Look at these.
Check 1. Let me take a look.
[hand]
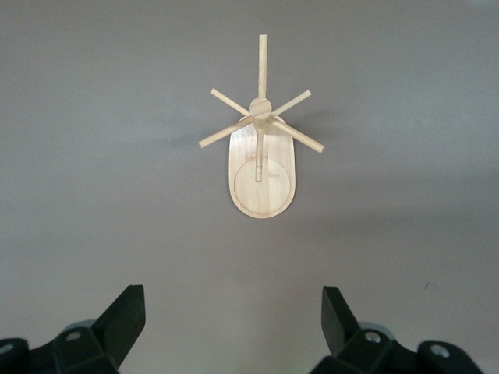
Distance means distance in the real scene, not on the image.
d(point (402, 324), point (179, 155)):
62 cm
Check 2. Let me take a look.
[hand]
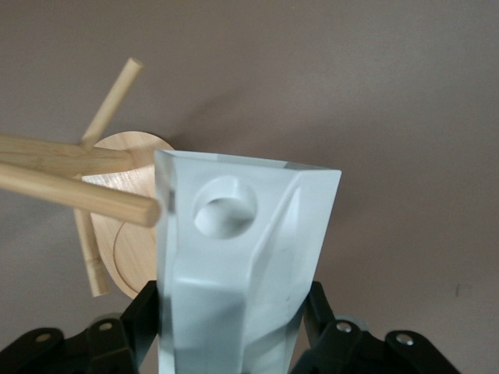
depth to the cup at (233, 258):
11 cm
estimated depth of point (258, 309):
12 cm
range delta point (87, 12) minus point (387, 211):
-7 cm
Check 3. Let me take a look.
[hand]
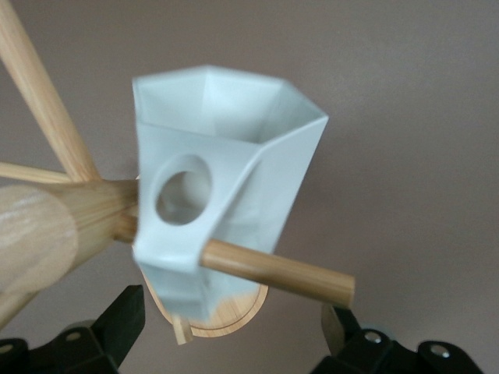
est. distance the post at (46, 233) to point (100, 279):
32 cm
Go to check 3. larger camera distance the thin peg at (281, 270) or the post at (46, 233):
the thin peg
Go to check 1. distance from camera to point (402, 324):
67 cm
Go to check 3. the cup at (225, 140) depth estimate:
12 cm
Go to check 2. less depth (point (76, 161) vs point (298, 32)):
point (76, 161)
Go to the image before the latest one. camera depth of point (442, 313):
44 cm
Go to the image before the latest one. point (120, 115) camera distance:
35 cm
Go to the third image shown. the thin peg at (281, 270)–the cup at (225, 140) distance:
5 cm
